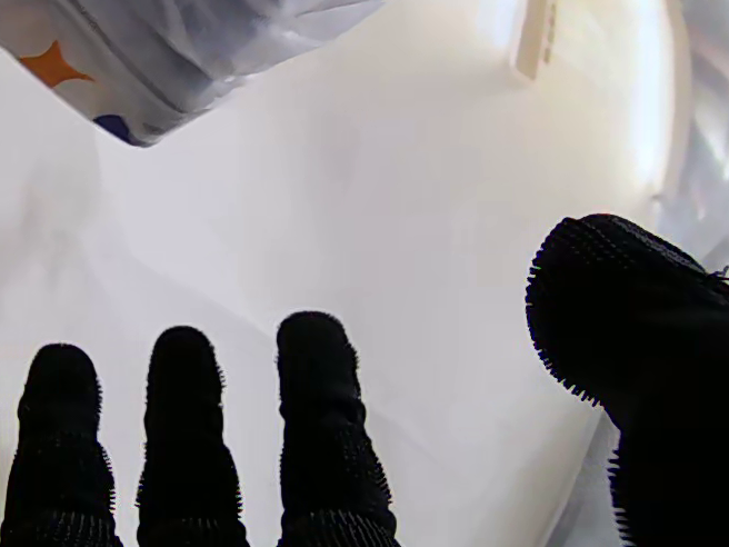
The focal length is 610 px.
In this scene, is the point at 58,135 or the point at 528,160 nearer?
the point at 58,135

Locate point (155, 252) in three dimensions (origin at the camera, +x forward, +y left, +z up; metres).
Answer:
(0.342, 0.122, 0.011)

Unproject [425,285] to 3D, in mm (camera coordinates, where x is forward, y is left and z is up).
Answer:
(440, -38, -7)

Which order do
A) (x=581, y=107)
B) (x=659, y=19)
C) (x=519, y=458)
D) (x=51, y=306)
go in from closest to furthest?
(x=51, y=306) → (x=519, y=458) → (x=581, y=107) → (x=659, y=19)

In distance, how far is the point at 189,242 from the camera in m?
0.35

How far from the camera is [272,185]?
1.286 feet

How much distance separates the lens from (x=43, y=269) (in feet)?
1.01

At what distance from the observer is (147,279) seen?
1.103ft

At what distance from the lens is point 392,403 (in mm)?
411

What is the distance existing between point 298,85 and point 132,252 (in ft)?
0.57

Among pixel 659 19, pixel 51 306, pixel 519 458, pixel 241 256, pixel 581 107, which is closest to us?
pixel 51 306

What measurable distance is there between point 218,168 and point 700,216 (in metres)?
0.50

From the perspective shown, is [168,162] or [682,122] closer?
[168,162]

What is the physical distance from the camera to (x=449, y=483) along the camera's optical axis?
0.43m

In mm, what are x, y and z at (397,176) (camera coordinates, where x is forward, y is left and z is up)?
(447, -21, 70)

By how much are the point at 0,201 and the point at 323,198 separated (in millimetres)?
204

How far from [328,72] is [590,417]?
0.33 m

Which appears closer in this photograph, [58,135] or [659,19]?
[58,135]

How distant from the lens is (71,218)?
0.32 metres

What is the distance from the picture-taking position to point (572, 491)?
1.716ft

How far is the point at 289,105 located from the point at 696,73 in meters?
0.49

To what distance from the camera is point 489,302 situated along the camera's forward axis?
470 mm

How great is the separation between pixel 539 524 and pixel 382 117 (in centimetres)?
32.0
